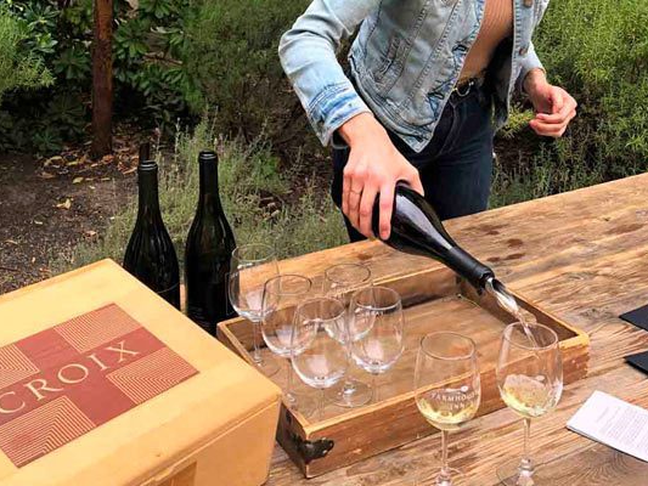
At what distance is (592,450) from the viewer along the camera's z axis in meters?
1.22

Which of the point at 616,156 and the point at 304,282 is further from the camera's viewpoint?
the point at 616,156

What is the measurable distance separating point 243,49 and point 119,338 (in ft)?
9.87

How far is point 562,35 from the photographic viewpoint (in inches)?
160

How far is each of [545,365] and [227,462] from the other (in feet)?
1.40

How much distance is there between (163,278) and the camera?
1539 millimetres

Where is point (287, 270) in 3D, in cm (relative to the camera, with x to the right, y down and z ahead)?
(-7, 5, 164)

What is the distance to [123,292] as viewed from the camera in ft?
4.06

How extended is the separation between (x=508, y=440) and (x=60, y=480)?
0.63 meters

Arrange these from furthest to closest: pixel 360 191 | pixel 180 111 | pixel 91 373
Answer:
1. pixel 180 111
2. pixel 360 191
3. pixel 91 373

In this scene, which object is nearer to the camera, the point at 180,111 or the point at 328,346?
the point at 328,346

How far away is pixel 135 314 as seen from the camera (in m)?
1.19

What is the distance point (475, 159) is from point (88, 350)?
4.07ft

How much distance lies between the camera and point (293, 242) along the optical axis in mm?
3279

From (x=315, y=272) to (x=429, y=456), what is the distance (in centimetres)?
54

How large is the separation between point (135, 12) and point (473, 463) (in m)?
3.96

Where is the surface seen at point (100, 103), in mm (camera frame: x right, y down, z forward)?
(-1074, -668, 4147)

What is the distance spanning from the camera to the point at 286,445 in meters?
1.18

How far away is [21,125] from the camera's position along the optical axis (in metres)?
4.39

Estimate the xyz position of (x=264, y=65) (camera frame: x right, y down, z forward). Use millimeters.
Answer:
(-274, -819, 3977)

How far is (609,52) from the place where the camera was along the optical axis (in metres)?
3.83

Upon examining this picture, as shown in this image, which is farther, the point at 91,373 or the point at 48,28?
the point at 48,28

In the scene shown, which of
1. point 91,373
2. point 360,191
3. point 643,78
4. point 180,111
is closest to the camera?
point 91,373
